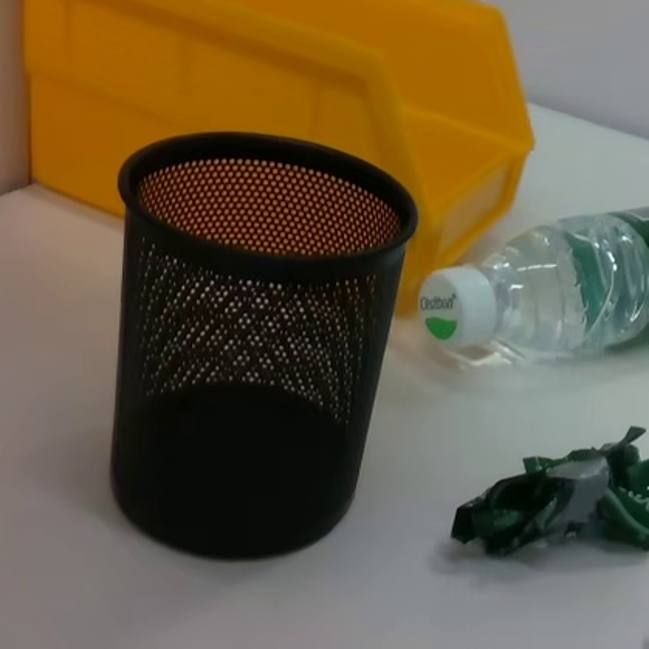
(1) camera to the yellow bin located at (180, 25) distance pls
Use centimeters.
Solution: 38.4 cm
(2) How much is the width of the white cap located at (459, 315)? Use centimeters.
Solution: 3.2 cm
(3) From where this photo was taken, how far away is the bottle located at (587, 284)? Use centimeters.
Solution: 39.3 cm
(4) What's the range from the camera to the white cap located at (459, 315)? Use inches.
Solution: 14.3 in
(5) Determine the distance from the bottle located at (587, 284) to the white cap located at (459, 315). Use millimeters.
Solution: 63 mm
